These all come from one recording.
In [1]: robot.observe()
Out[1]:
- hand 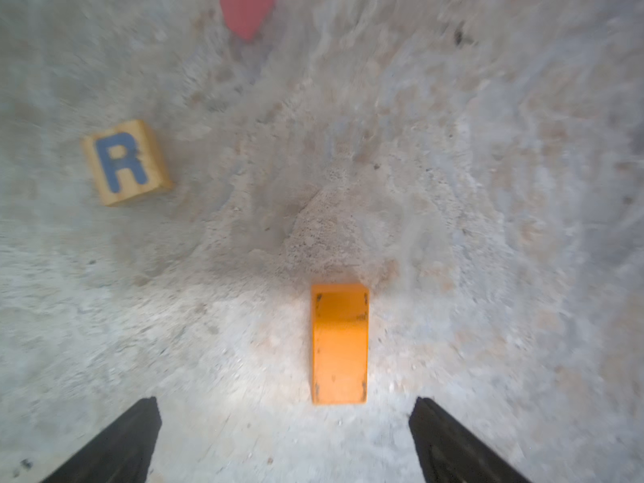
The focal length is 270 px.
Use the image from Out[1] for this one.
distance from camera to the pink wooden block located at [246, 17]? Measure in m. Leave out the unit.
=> 0.130
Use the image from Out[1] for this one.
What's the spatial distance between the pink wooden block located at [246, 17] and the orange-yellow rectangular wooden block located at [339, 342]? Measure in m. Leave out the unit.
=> 0.154
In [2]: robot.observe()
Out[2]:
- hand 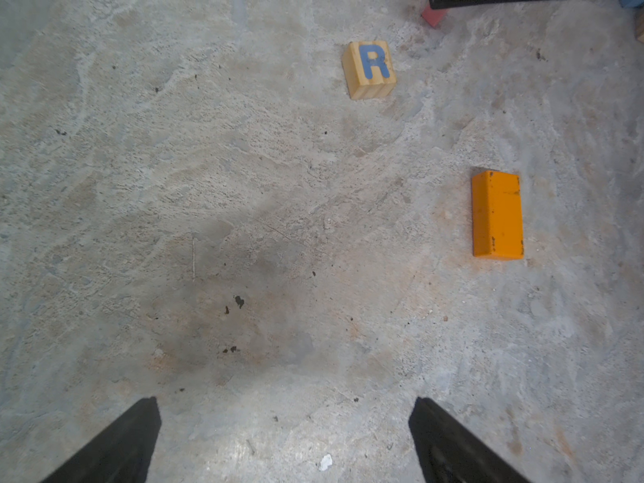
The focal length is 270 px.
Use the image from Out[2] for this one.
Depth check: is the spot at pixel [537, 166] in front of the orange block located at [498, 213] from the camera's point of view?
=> No.
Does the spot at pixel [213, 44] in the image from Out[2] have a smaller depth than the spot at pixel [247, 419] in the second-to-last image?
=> No.
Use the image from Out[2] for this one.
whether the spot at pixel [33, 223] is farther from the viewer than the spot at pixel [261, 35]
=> No.
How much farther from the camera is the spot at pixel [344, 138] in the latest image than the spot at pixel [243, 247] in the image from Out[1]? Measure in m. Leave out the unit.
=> 0.057
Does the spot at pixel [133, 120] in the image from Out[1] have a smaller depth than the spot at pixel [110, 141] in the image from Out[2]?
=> Yes.
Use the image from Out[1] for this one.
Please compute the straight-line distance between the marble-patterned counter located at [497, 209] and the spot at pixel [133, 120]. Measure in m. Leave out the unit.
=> 0.189
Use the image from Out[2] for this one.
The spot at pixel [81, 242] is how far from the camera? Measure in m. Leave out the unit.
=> 0.133
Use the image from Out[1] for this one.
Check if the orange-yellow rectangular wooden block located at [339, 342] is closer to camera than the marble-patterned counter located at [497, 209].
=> Yes.
